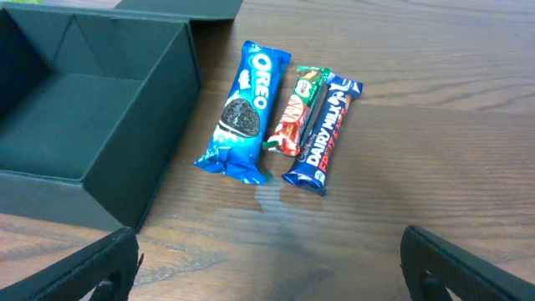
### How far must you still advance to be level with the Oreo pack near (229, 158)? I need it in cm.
11.9cm.

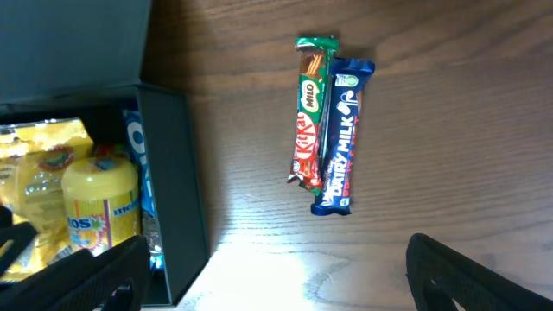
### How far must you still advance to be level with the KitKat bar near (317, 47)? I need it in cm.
19.2cm.

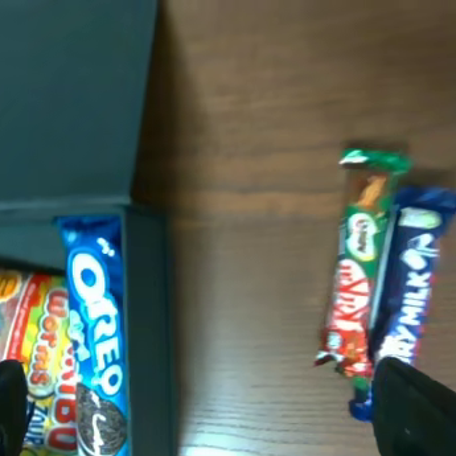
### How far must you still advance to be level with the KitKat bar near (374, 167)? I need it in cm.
17.8cm.

